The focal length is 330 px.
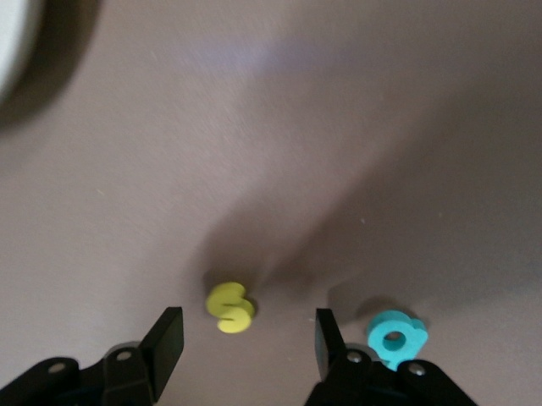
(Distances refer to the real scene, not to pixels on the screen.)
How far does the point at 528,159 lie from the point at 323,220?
8.5 cm

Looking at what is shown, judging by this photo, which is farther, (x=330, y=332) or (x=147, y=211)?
(x=147, y=211)

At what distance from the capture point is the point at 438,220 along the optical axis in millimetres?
141

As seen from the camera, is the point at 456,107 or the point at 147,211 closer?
the point at 456,107

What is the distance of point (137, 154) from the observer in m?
0.15

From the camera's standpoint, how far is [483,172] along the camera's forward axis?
13.2 centimetres

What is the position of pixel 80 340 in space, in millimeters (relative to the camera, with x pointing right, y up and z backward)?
(-116, -82, -196)

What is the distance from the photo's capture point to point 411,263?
5.88 inches

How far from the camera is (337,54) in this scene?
128 millimetres

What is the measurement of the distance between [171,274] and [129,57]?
106 mm

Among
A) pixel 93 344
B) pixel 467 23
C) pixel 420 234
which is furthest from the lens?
pixel 93 344

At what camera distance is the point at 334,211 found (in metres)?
0.15

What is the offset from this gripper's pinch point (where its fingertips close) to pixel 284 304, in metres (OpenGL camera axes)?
(0.017, 0.009, -0.003)

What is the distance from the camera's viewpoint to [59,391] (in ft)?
0.32

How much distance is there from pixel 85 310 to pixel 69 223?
5.4 cm

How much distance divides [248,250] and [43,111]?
0.12 metres

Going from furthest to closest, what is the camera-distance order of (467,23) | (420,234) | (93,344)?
1. (93,344)
2. (420,234)
3. (467,23)

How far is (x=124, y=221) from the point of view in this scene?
167 mm

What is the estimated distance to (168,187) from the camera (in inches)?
6.18

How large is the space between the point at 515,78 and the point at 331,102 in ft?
0.22

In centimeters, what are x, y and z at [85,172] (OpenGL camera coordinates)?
(-9.3, 1.6, -16.1)

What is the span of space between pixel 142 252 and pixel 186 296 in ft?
0.11

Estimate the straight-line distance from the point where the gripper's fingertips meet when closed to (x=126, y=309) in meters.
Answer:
0.07

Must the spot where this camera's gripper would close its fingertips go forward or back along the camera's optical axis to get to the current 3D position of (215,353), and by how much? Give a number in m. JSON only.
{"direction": "forward", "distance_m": 0.019}

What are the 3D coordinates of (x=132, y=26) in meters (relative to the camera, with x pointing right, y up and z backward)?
(-0.059, 0.075, -0.137)

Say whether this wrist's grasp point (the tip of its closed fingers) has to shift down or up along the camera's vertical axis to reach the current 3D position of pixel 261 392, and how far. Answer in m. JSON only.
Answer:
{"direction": "down", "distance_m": 0.049}

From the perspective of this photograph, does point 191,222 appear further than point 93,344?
No
